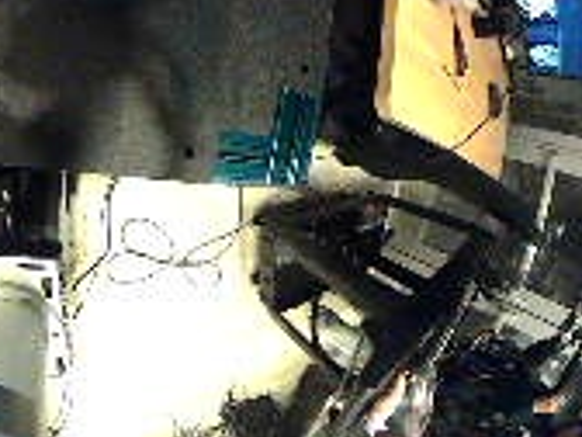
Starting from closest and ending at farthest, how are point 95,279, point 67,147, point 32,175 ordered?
point 67,147, point 32,175, point 95,279

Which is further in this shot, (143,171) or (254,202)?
(254,202)

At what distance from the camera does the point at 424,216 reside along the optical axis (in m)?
1.445

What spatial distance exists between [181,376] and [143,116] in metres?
1.734

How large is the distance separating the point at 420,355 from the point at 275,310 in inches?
27.80

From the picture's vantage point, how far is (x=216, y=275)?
51.41 inches

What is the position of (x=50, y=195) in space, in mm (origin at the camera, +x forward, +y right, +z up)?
(464, -586, 37)

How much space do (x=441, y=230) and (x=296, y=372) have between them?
5.438 feet

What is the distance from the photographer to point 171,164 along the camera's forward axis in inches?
6.78

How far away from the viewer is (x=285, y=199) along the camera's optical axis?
1398mm

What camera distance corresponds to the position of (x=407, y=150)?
0.602m

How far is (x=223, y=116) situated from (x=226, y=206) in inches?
41.27

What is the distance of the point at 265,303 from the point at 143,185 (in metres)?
0.778

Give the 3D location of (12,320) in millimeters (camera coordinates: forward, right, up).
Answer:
(145, -246, -109)

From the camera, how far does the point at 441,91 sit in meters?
0.448

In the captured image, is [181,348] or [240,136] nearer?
[240,136]

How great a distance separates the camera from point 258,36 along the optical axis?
18.0 centimetres

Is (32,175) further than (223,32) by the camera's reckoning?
Yes

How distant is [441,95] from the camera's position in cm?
45.0

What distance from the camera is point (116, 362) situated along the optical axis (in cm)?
109.5

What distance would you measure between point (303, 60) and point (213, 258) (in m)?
1.152

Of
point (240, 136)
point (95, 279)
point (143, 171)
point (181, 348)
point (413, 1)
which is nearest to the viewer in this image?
point (143, 171)

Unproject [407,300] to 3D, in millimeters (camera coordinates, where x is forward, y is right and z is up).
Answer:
(671, 311, -217)
